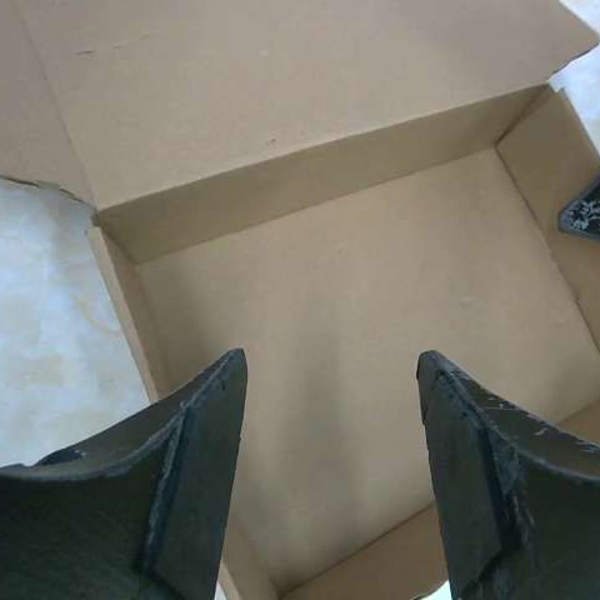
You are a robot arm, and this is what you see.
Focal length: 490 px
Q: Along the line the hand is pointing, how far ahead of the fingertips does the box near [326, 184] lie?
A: 13.7 centimetres or so.
